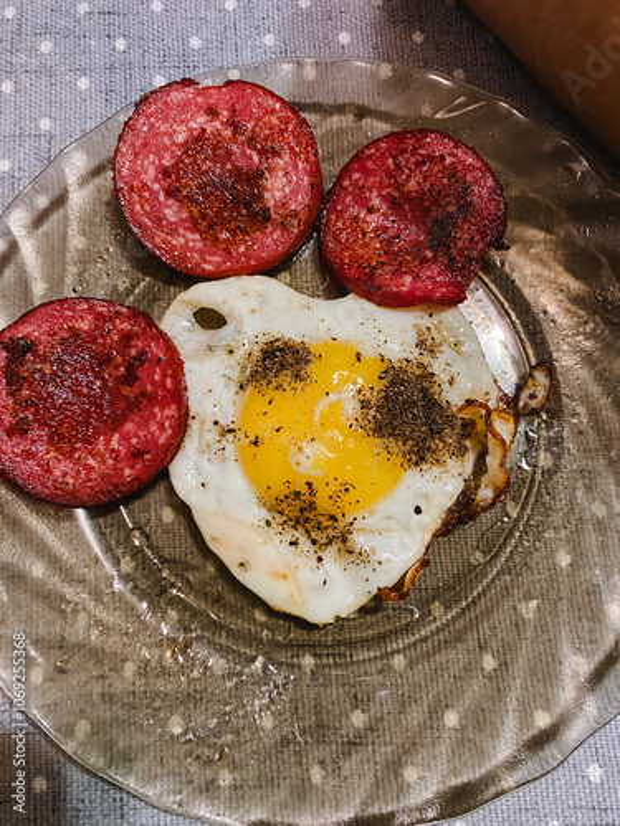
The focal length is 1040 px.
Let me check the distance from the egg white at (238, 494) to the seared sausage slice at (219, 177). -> 3.3 inches
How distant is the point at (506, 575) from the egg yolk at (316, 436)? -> 2.7 inches
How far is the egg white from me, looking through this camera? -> 10.7 inches
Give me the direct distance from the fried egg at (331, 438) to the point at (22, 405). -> 3.0 inches
